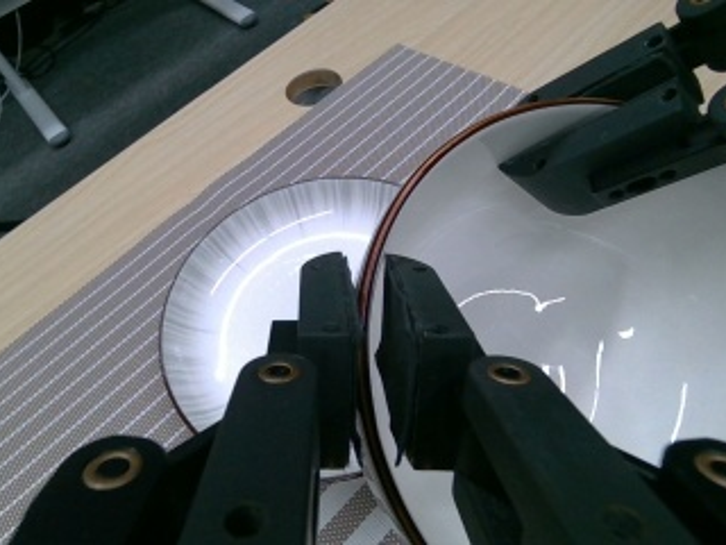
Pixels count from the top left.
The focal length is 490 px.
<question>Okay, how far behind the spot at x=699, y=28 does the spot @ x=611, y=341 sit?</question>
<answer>4.1 cm</answer>
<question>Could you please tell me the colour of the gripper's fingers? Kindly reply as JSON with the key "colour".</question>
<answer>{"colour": "black"}</answer>
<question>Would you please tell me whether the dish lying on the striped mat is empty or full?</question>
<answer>It looks empty.</answer>
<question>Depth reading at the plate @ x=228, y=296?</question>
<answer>29.8 cm</answer>
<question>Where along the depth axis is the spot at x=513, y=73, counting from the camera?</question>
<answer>39.5 cm</answer>
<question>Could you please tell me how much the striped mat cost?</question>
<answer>Sorry, the photo can't show that.</answer>
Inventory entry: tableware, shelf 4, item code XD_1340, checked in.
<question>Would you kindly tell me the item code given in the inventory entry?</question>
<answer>The item code in the entry is XD_1340.</answer>
